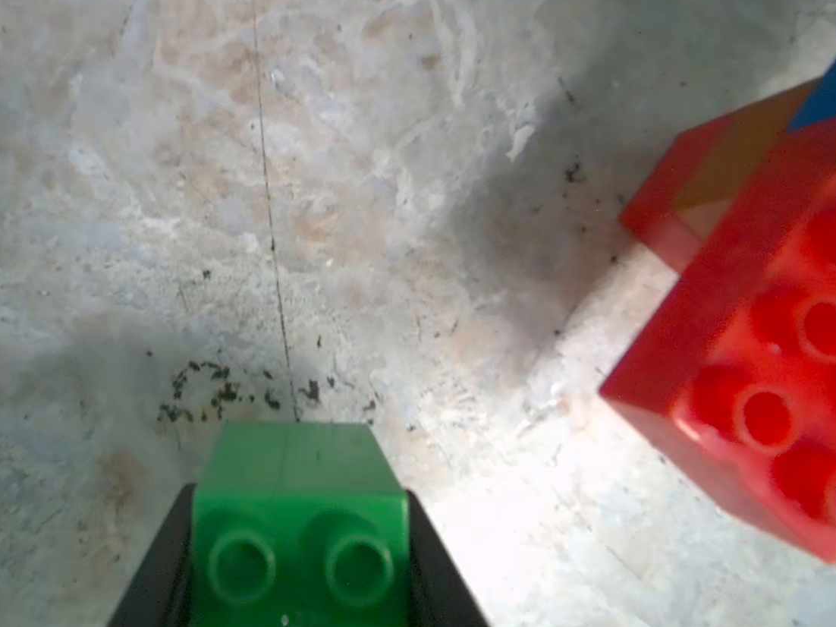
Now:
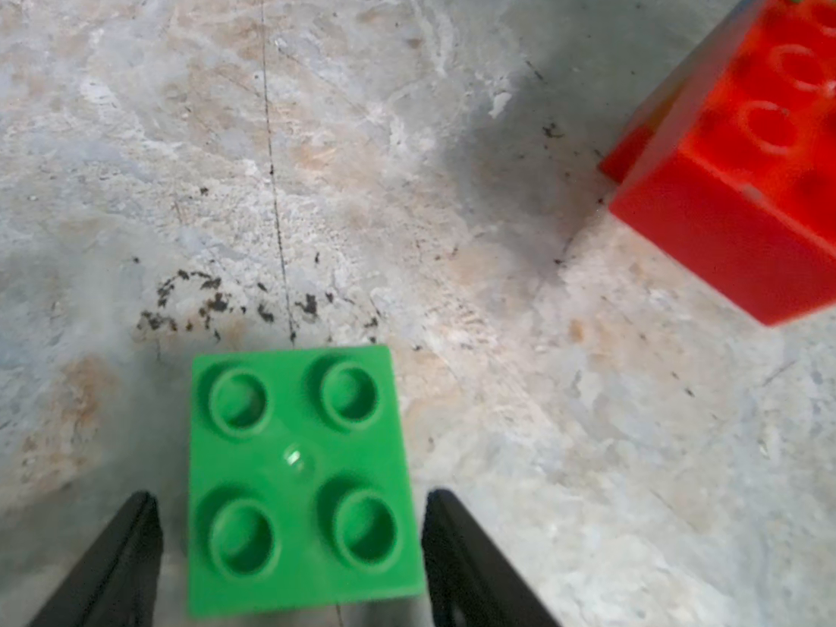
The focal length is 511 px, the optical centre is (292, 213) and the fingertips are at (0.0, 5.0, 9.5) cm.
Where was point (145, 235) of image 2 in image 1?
[154, 327]
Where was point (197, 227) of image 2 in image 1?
[203, 315]
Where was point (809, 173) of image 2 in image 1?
[805, 441]
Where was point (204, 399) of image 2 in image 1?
[205, 564]
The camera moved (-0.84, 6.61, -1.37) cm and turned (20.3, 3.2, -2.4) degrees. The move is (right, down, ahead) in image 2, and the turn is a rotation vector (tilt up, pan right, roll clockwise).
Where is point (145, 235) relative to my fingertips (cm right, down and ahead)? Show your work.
Same point in image 1: (154, 327)
Lens distortion: small
With the camera's turn undone = (154, 327) rotated by (-20.3, -3.2, 2.4) degrees = (88, 540)
Parallax in y = 540 − 235 = 305 px
Pixels from centre = 540 − 213 = 327 px
Depth = (focal length × move down − pixels from centre × move ahead) / parallax = (511 × 6.61 − 327 × (-1.37)) / 305 = (3377.71 − (-447.99)) / 305 = 3825.7 / 305 = 12.5 cm
Right of the camera = (x − centre x) × depth / focal length = (145 − 292) × 12.5 / 511 = -3.6 cm
Down from the camera = (y − centre y) × depth / focal length = (235 − 213) × 12.5 / 511 = 0.5 cm
Offset = (right, down, depth) − fingertips = (-3.6, 0.5, 12.5) − (0.0, 5.0, 9.5) = (-3.6, -4.5, 3.0) cm
Is that point where the fingertips would close? no
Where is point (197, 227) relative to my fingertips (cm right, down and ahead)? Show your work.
Same point in image 1: (203, 315)
Lens distortion: small
With the camera's turn undone = (203, 315) rotated by (-20.3, -3.2, 2.4) degrees = (148, 525)
Parallax in y = 525 − 227 = 298 px
Pixels from centre = 525 − 213 = 312 px
Depth = (focal length × move down − pixels from centre × move ahead) / parallax = (511 × 6.61 − 312 × (-1.37)) / 298 = (3377.71 − (-427.44)) / 298 = 3805.15 / 298 = 12.8 cm
Right of the camera = (x − centre x) × depth / focal length = (197 − 292) × 12.8 / 511 = -2.4 cm
Down from the camera = (y − centre y) × depth / focal length = (227 − 213) × 12.8 / 511 = 0.4 cm
Offset = (right, down, depth) − fingertips = (-2.4, 0.4, 12.8) − (0.0, 5.0, 9.5) = (-2.4, -4.6, 3.3) cm
Is that point where the fingertips would close? no
